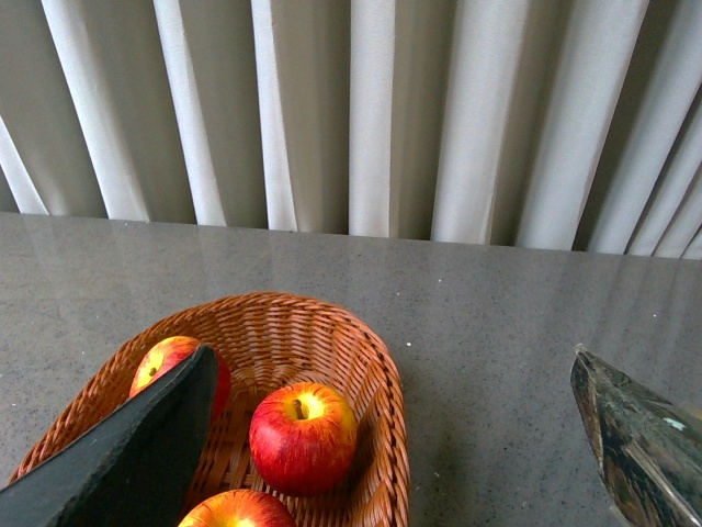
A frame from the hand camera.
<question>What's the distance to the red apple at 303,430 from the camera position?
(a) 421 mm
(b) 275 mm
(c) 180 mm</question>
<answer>b</answer>
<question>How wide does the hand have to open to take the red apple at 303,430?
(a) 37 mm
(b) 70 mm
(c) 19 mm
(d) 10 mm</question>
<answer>b</answer>
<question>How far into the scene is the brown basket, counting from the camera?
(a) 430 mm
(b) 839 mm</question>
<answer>a</answer>
